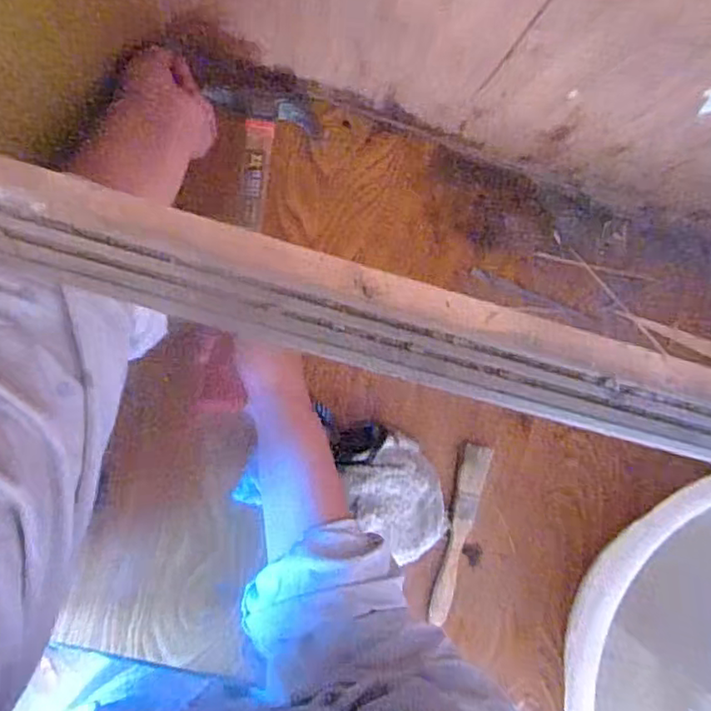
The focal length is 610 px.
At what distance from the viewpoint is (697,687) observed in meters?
0.621

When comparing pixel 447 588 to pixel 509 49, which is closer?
pixel 509 49

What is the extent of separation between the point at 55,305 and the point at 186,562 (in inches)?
12.83

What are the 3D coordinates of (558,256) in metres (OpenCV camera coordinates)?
(0.200, -0.097, 0.603)

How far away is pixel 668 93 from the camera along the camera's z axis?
0.432 meters

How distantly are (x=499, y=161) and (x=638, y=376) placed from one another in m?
0.374

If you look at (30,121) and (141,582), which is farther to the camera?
(141,582)

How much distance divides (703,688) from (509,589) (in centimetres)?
23.7

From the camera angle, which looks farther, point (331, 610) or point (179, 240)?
point (331, 610)

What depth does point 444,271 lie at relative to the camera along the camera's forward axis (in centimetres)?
59.5

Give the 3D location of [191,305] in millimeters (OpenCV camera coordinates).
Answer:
(-63, -19, 236)

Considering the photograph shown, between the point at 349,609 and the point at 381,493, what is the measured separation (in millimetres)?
122

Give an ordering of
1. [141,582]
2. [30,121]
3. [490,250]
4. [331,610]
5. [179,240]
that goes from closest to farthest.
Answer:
1. [179,240]
2. [30,121]
3. [331,610]
4. [141,582]
5. [490,250]

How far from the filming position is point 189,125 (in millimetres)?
437

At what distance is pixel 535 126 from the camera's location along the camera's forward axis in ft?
1.717

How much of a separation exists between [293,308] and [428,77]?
1.090 ft

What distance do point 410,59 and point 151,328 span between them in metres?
0.291

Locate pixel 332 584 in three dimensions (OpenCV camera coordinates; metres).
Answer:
(-0.016, 0.158, 0.420)

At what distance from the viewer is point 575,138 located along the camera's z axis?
52.5 cm

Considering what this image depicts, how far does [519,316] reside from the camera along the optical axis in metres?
0.253

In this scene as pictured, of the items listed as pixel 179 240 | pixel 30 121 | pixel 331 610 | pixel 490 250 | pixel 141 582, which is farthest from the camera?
pixel 490 250

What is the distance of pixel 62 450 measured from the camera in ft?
0.828

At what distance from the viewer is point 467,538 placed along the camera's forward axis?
0.577 metres
